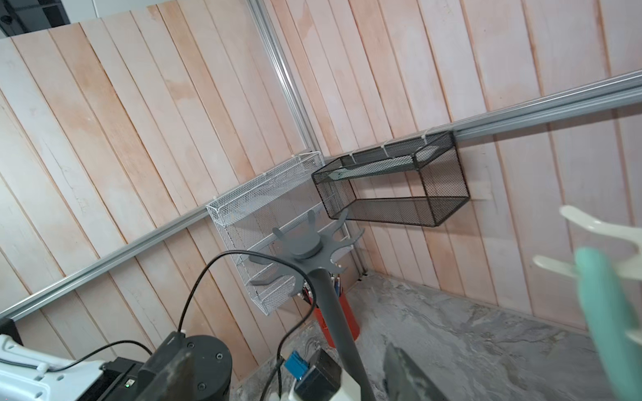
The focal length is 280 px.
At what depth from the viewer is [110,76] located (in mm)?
619

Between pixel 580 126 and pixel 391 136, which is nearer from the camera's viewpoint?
pixel 580 126

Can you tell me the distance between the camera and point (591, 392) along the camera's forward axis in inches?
17.31

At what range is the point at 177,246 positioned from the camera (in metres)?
0.682

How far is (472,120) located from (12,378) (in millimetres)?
710

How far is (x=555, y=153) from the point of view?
19.18 inches

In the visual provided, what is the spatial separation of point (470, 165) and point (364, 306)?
1.470 feet

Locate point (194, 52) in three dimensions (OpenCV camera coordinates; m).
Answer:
(-0.346, -0.374, 0.723)

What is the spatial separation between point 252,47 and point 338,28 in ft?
0.896

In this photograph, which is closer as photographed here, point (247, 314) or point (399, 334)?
point (399, 334)

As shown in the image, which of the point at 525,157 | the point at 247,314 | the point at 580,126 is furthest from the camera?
the point at 247,314

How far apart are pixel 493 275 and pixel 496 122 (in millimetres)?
332

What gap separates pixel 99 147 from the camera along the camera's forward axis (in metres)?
0.601

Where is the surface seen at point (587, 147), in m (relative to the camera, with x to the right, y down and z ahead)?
(0.392, -0.072, 0.457)

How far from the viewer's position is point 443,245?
731 millimetres

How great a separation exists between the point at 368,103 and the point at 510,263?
459 millimetres

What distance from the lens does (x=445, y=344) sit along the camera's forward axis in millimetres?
600

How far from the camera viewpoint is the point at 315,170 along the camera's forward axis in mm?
797

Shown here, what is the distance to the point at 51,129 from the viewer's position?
0.556 m

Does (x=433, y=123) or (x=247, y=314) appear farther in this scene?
(x=247, y=314)

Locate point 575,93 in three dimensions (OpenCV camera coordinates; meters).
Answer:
(0.342, -0.135, 0.418)

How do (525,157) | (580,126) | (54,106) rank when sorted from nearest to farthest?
(580,126), (525,157), (54,106)

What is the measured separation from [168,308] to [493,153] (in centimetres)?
80.2
